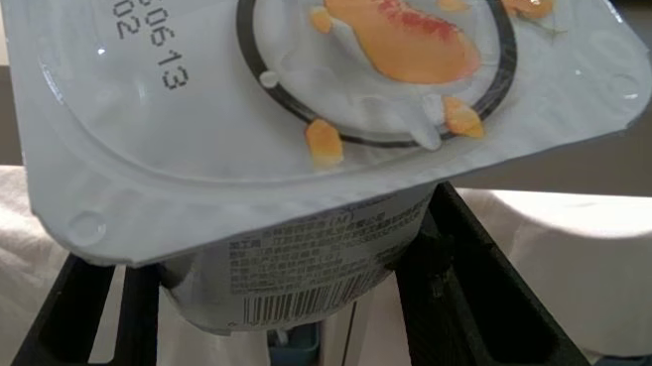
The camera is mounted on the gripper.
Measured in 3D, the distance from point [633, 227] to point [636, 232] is 0.6 cm.
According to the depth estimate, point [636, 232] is 76.8 cm from the camera.
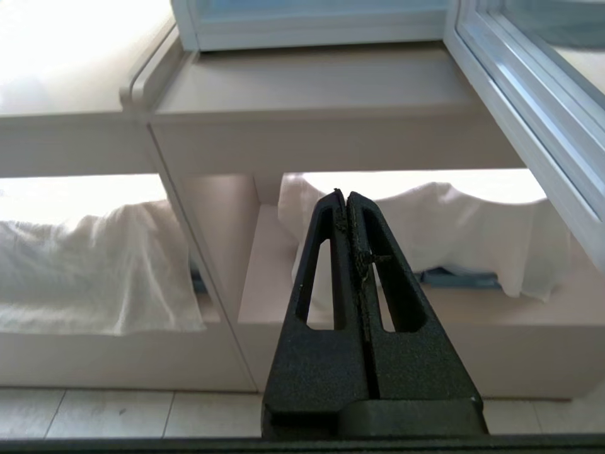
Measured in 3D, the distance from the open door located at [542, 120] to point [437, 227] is 44.8 cm.
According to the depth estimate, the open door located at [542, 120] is 31.0 cm from the camera.
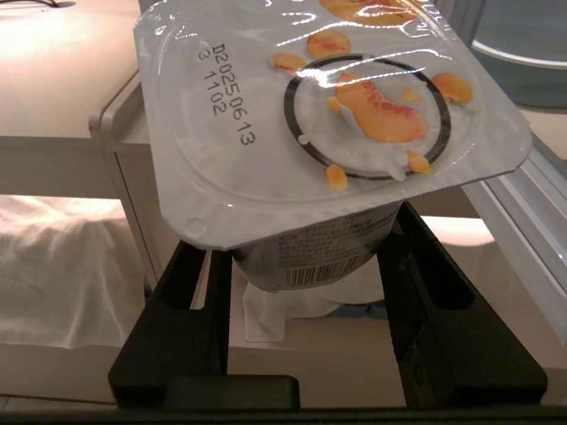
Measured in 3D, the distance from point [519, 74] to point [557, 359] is 58.8 cm.
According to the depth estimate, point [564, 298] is 23.4 cm from the camera.
